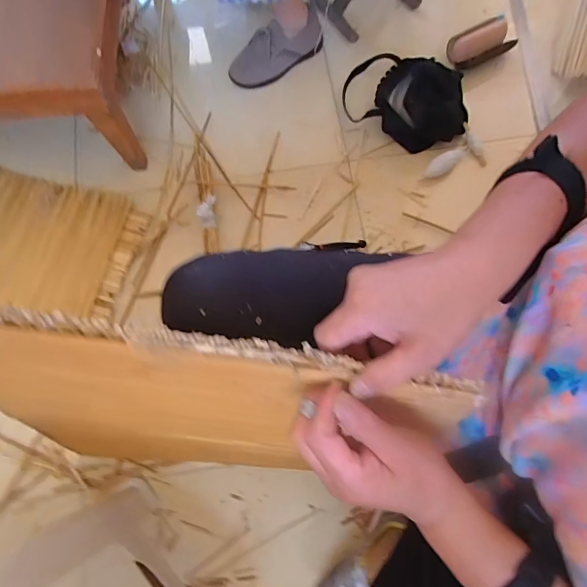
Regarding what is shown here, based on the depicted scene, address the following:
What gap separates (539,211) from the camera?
0.277 meters

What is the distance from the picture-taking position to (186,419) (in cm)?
54.4

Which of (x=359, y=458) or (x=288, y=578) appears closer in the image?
(x=359, y=458)

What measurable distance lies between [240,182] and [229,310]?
0.568 metres

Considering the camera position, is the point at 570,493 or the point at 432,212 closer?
the point at 570,493

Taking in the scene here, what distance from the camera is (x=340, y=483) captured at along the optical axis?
0.835 feet

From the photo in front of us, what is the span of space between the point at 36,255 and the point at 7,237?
0.079 metres

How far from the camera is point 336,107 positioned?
3.122 feet

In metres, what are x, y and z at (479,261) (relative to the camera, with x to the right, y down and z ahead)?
(0.117, -0.019, 0.256)

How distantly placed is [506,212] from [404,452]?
17.4 centimetres

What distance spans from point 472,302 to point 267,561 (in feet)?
2.011

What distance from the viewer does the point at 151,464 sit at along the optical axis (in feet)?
2.330

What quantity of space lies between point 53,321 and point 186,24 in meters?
1.143

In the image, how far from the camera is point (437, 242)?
842 mm

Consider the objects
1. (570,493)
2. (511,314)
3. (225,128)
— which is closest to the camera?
(570,493)

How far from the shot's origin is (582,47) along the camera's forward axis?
2.750ft

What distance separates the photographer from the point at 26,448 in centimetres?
72.9

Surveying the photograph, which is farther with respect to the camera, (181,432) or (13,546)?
(13,546)

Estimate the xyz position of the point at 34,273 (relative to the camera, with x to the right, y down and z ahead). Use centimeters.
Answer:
(-48.8, -3.3, 81.5)

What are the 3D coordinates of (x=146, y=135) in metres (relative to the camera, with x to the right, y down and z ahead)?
(-0.315, -0.336, 0.954)

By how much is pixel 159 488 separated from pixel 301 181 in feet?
2.141

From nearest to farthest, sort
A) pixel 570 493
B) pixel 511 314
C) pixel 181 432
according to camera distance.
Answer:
1. pixel 570 493
2. pixel 511 314
3. pixel 181 432

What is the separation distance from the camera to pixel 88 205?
869 mm
